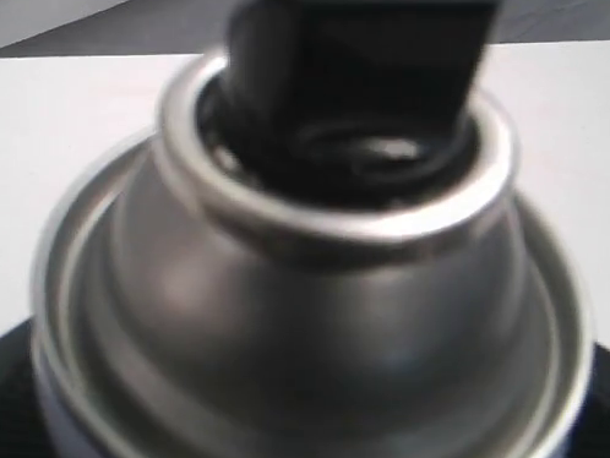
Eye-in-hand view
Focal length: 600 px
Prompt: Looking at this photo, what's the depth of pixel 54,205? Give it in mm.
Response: Close to 248mm.

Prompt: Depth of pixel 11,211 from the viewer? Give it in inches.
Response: The camera is 9.6in from pixel 11,211.

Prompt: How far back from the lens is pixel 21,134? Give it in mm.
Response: Roughly 282mm from the viewpoint.

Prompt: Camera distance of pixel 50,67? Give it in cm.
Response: Somewhere near 32.7cm.

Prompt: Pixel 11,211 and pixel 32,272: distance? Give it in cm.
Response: Roughly 4.1cm.

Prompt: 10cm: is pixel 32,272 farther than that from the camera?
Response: yep

